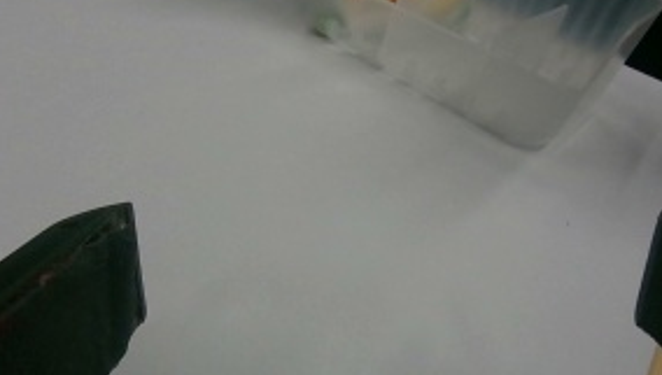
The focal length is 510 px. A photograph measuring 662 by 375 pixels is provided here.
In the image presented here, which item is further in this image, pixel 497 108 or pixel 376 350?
pixel 497 108

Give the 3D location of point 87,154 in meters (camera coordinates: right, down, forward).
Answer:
(-0.119, -0.016, 0.250)

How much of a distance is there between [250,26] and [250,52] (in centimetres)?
4.4

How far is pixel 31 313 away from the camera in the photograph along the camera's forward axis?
0.062m

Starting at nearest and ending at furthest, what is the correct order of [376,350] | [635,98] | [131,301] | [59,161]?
[131,301], [376,350], [59,161], [635,98]

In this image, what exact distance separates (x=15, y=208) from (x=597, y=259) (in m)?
0.278

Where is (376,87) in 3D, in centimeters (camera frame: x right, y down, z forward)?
(3.2, -7.0, 35.8)

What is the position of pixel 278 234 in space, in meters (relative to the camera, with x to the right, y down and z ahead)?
(-0.024, 0.022, 0.233)

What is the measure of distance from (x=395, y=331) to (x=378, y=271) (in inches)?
1.25

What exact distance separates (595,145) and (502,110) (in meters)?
0.086

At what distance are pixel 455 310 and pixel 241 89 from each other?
7.54 inches

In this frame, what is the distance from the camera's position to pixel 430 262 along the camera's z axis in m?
0.236

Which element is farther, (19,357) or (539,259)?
(539,259)

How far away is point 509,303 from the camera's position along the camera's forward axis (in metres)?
0.225

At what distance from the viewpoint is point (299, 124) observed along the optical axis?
30.4cm

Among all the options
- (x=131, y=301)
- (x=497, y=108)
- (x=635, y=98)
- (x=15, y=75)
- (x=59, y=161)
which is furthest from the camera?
(x=635, y=98)

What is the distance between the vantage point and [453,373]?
192 millimetres

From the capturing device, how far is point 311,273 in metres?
0.218

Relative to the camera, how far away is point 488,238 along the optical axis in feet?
0.841

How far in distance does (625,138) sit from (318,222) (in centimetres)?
26.7

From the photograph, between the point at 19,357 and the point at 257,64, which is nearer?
the point at 19,357

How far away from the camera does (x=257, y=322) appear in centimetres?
19.4

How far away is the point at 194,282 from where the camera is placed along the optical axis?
0.666 feet
